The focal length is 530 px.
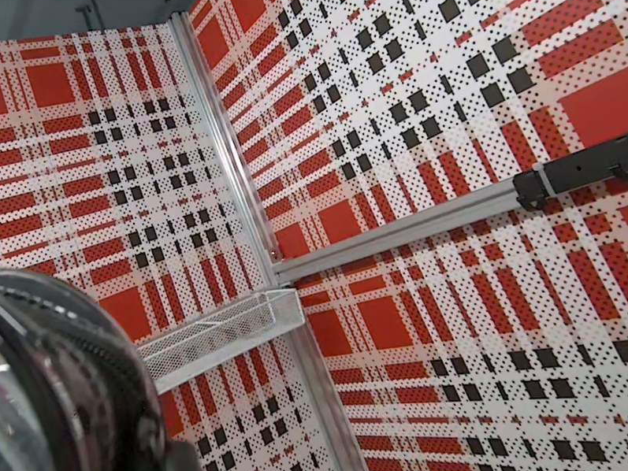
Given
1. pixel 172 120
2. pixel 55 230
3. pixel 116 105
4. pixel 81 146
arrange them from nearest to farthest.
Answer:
pixel 55 230 < pixel 81 146 < pixel 116 105 < pixel 172 120

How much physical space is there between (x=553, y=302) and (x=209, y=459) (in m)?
0.49

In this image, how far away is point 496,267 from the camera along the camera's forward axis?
28.48 inches

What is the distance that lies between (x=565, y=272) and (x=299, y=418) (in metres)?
0.46

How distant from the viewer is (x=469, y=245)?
28.95 inches

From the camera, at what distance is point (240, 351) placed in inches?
31.58

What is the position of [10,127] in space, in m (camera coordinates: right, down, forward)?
(-0.466, -0.155, 0.722)

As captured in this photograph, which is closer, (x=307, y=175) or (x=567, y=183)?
(x=567, y=183)

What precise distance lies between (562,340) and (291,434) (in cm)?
41.9

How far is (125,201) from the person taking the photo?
0.82m

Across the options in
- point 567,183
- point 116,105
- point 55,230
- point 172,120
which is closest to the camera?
point 567,183

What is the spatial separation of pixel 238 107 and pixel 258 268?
26.6 centimetres

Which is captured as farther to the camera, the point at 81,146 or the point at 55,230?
the point at 81,146

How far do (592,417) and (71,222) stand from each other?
0.69 meters

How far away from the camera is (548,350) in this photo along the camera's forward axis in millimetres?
721

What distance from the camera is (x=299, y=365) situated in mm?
957

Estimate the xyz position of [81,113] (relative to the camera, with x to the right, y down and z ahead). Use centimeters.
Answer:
(-38.3, -18.9, 80.5)

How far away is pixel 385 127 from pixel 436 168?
8.2 centimetres

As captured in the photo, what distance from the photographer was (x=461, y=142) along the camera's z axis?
69.6cm

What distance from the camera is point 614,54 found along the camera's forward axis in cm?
57.7

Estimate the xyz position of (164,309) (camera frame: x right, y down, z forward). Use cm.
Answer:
(-23.9, 11.0, 82.2)

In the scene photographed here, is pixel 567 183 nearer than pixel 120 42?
Yes

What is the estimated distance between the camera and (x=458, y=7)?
2.121 feet
